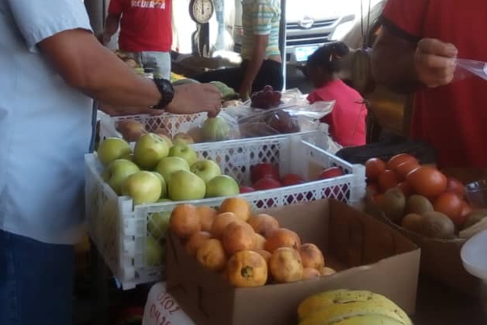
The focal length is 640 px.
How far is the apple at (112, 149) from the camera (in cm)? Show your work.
Edges: (96, 151), (131, 151)
True size ≈ 11.5 cm
Apparent size = 131 - 96 = 35 px
Depth = focal length × true size / apparent size = 640 × 11.5 / 35 = 210.3 cm
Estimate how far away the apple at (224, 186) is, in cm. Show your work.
Edges: (205, 186), (239, 185)
True size ≈ 9.7 cm
Apparent size = √((239 - 205)² + (186 - 185)²) = 34 px
Depth = focal length × true size / apparent size = 640 × 9.7 / 34 = 182.6 cm
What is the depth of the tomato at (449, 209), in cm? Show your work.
Edges: (434, 201), (463, 219)
True size ≈ 8.8 cm
Apparent size = √((463 - 434)² + (219 - 201)²) = 34 px
Depth = focal length × true size / apparent size = 640 × 8.8 / 34 = 165.6 cm
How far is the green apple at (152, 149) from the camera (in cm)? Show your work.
Edges: (133, 151), (169, 151)
True size ≈ 11.5 cm
Apparent size = 169 - 133 = 36 px
Depth = focal length × true size / apparent size = 640 × 11.5 / 36 = 204.4 cm
